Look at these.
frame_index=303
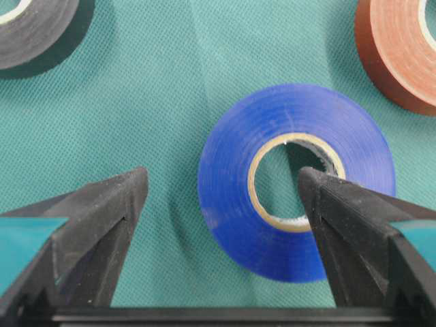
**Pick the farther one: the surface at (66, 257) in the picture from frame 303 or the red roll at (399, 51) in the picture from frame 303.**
the red roll at (399, 51) in the picture from frame 303

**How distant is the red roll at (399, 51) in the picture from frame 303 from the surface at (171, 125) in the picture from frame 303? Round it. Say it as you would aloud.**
nine centimetres

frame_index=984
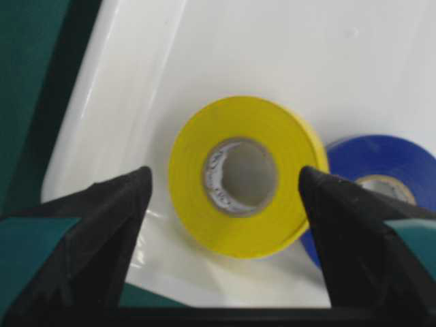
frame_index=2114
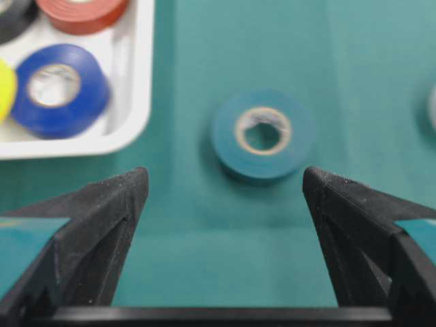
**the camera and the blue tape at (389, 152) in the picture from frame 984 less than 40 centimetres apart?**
yes

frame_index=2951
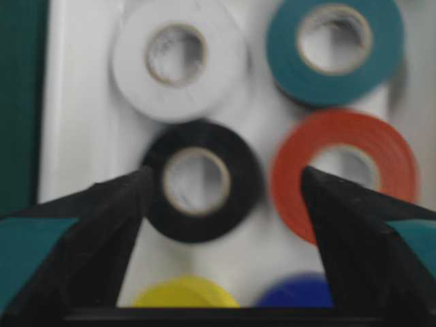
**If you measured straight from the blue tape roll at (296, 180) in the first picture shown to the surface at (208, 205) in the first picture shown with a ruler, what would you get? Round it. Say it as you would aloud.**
four centimetres

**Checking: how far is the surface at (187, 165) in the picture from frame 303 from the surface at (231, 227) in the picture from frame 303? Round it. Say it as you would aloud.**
three centimetres

